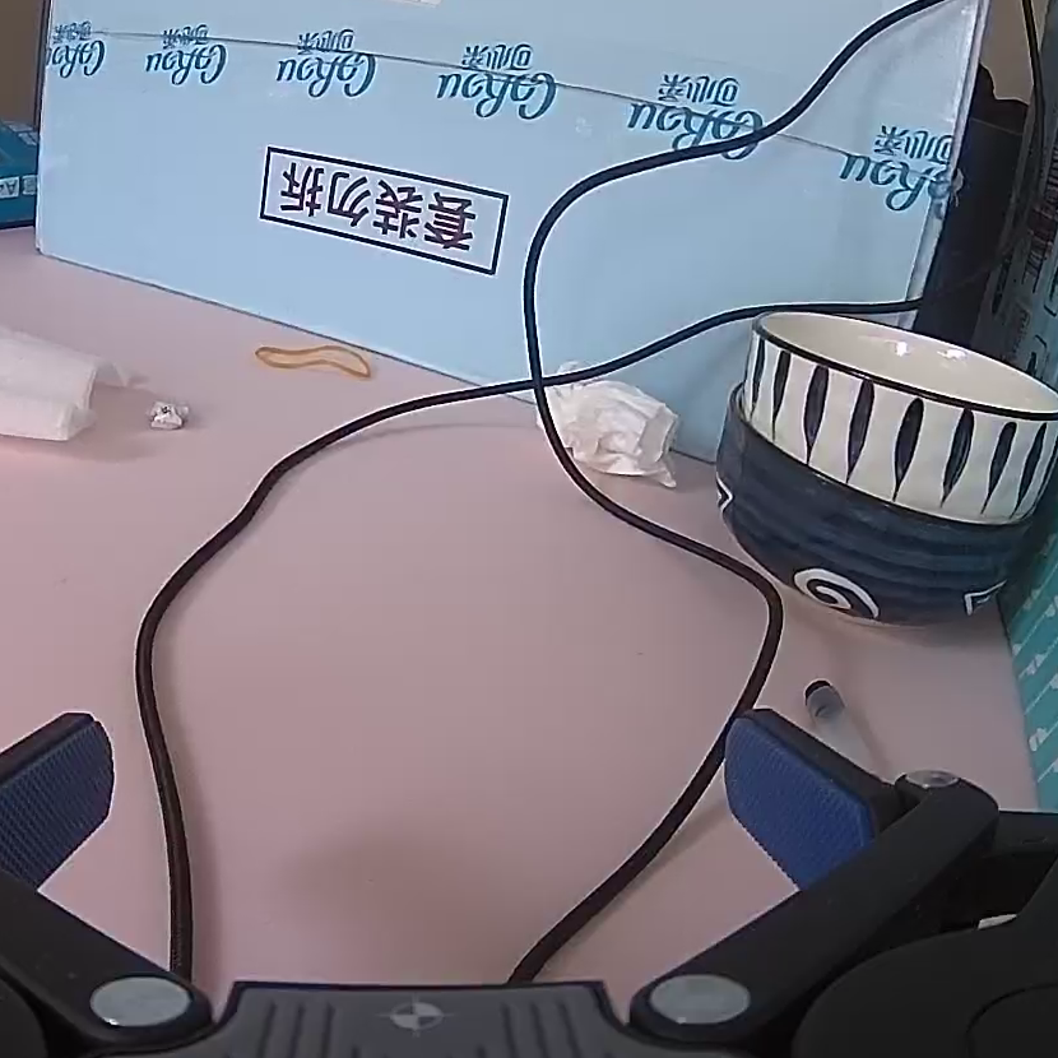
Q1. A curtain drawn across the picture starting from the left side would cover which first, the tissue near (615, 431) or the teal shoebox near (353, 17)?
A1. the teal shoebox

Q2. Suppose someone at the camera is told the teal shoebox is rightward of the tissue. Were they told the truth?
A2. no

